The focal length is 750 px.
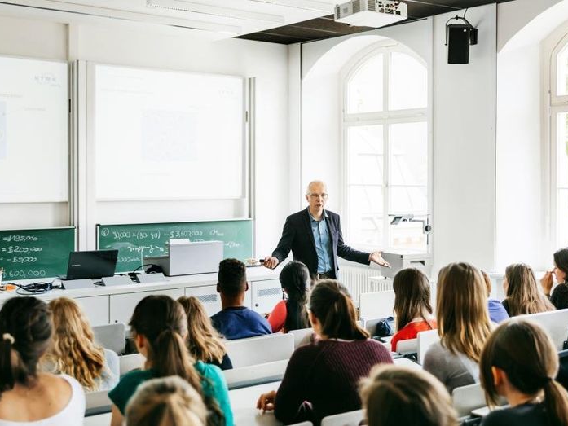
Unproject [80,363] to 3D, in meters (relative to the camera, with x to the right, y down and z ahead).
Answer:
(-0.85, 0.63, 3.17)

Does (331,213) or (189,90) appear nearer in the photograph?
(331,213)

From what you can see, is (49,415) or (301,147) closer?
(49,415)

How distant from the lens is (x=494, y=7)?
631 centimetres

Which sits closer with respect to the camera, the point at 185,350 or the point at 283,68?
the point at 185,350

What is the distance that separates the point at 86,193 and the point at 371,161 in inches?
121

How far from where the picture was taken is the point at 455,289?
3.23 m

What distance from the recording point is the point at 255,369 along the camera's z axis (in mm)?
3244

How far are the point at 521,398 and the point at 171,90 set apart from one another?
6136 mm

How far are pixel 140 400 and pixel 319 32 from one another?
655 cm

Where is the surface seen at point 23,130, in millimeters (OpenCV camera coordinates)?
(-2326, -735, 6828)

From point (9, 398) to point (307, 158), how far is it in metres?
6.40

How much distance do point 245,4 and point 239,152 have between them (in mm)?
2312

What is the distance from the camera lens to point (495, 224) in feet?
20.9

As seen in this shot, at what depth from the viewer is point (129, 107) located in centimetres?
744

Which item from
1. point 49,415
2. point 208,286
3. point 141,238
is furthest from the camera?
point 141,238

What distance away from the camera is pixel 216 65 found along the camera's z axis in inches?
317

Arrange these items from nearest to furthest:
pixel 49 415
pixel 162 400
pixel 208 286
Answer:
pixel 162 400
pixel 49 415
pixel 208 286

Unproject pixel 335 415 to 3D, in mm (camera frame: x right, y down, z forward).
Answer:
(172, 675, 2503)

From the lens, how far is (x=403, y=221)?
7169 millimetres

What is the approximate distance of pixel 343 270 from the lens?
26.5 ft

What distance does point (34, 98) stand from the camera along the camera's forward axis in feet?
22.5

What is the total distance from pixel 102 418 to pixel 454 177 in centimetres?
461
